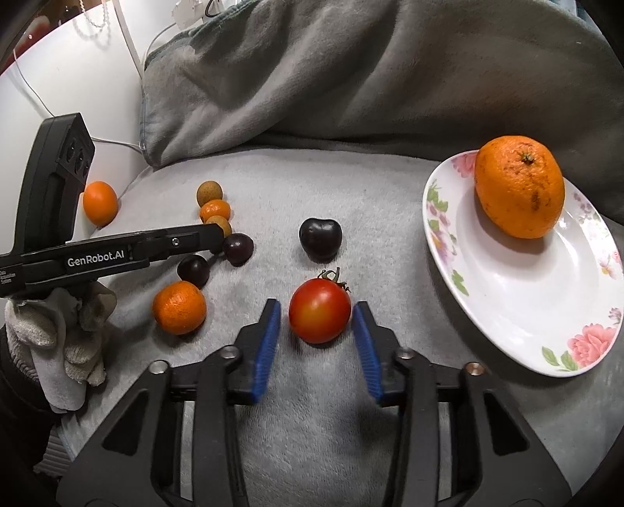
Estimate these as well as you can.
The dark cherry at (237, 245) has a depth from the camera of 0.164 m.
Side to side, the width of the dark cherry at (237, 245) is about 0.023 m.
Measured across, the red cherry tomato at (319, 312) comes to 0.032 m.
